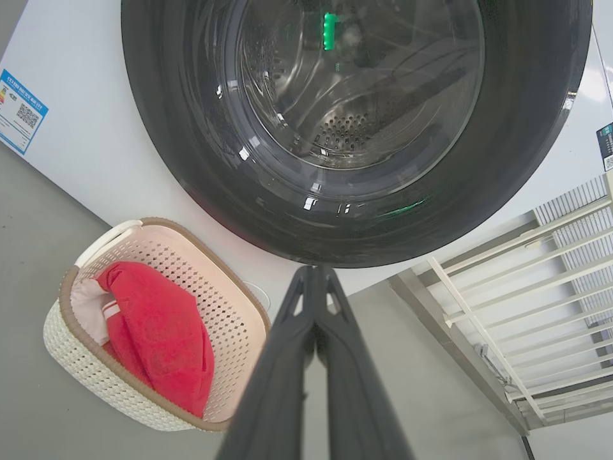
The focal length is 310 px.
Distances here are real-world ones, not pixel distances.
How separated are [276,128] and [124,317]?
0.32 m

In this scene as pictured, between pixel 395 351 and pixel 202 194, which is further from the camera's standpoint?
pixel 395 351

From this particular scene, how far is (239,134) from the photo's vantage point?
41.9 cm

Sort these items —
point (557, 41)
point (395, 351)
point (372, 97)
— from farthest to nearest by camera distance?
point (395, 351) → point (372, 97) → point (557, 41)

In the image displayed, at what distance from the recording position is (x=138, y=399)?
33.1cm

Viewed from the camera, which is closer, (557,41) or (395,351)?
(557,41)

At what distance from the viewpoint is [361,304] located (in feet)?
4.09

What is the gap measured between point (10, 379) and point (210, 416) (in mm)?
239

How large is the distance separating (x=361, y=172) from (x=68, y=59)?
1.326 ft

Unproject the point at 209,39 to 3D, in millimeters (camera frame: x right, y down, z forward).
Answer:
(-109, -215, 343)

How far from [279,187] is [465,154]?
245 millimetres

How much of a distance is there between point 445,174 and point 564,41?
17.3 cm

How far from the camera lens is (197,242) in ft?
1.66

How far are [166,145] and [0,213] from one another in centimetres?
26.4

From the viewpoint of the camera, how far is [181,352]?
1.393 feet

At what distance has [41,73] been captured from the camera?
38.8 centimetres

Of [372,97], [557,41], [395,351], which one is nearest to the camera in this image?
[557,41]

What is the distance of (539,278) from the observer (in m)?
1.51

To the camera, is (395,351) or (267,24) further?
(395,351)

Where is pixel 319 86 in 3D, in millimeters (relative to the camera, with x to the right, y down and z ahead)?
(17, -188, 402)

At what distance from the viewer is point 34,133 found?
441mm

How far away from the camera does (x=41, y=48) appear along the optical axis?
37.0 cm

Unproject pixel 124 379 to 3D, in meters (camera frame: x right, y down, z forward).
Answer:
(-0.182, 0.150, 0.314)
